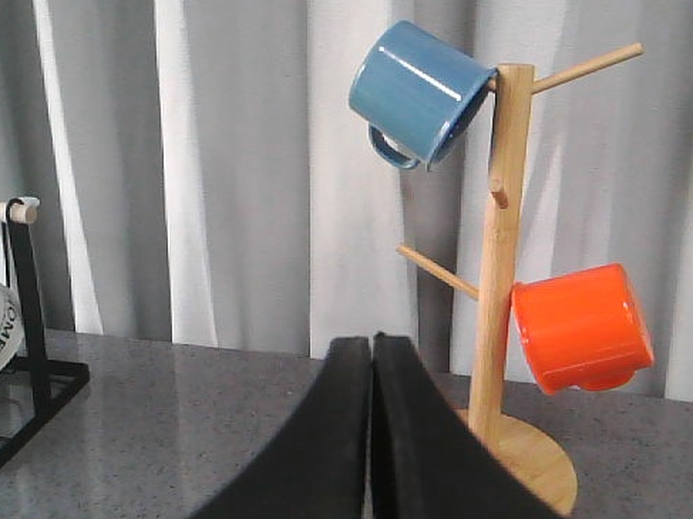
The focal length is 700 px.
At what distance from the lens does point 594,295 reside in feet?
1.388

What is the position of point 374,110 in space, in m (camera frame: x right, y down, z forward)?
(0.017, -0.090, 0.419)

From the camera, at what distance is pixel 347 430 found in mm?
84

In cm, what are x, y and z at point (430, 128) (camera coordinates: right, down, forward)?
(4.8, -7.5, 39.7)

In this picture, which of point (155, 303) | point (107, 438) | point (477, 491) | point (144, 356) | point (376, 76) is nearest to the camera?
point (477, 491)

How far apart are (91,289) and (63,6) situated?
259 millimetres

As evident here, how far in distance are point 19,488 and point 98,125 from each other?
30.9 centimetres

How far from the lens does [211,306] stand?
66.4cm

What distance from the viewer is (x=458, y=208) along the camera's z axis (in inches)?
23.96

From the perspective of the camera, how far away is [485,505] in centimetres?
6.9

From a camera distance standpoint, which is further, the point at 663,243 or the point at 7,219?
the point at 663,243

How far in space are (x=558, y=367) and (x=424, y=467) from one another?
371 millimetres

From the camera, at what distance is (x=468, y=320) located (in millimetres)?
622

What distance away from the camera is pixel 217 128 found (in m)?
0.605

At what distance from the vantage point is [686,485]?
1.635ft

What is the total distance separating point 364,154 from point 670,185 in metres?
0.248

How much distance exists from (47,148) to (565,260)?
0.482 m

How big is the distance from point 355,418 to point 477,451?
0.051ft

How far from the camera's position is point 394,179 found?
582mm

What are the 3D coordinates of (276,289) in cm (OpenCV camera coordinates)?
(-6.7, 2.8, 67.9)

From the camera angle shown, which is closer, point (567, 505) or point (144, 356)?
point (567, 505)

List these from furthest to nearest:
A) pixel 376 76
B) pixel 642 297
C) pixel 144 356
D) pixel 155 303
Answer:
pixel 155 303 > pixel 144 356 > pixel 642 297 > pixel 376 76

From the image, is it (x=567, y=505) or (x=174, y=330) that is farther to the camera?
(x=174, y=330)
